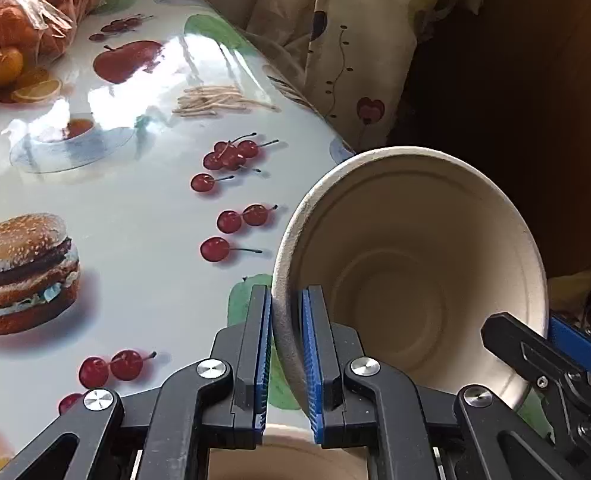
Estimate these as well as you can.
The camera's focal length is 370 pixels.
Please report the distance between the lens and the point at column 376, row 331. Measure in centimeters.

17.5cm

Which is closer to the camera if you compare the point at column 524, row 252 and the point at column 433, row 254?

the point at column 524, row 252

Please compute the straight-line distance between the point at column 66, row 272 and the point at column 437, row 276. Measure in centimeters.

21.8cm

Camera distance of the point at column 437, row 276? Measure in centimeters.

17.5cm

